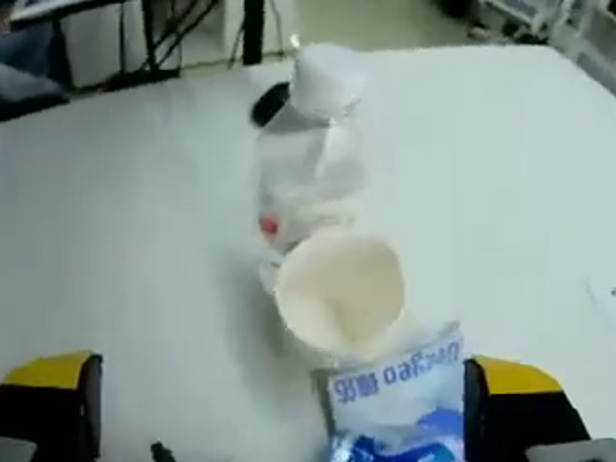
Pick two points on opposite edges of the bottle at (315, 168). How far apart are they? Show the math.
Actual size ≈ 5.4 cm
Endpoints: (260, 168), (365, 168)
Size in the image = 365 − 260 = 105 px
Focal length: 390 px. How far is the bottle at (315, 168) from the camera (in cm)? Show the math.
Distance from the camera = focal length × actual size ÷ size in the image = 390 × 5.4 ÷ 105 = 20.1 cm
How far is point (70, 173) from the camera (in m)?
0.345
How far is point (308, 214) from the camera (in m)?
0.199
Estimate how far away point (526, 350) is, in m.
0.243
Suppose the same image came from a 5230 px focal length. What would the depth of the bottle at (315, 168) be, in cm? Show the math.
Distance from the camera = focal length × actual size ÷ size in the image = 5230 × 5.4 ÷ 105 = 269.0 cm
